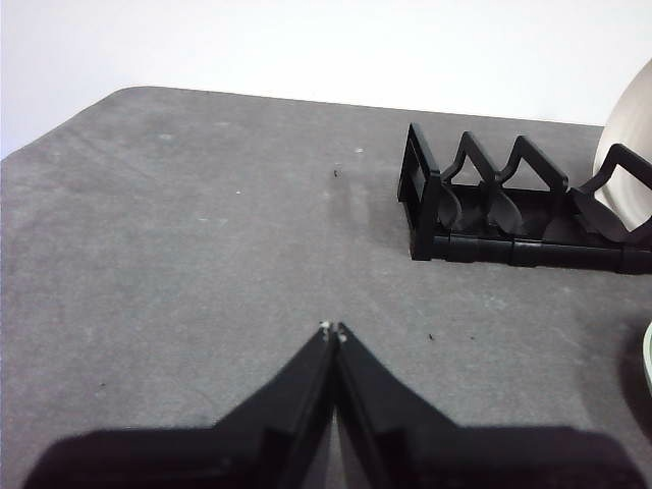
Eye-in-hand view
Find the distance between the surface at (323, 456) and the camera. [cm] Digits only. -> 11.1
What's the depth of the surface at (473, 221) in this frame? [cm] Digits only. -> 38.3
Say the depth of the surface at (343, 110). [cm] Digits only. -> 70.1
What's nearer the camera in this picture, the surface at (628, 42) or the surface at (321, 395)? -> surface at (321, 395)
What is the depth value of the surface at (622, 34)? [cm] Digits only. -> 67.5
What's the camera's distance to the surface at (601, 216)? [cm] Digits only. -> 43.2
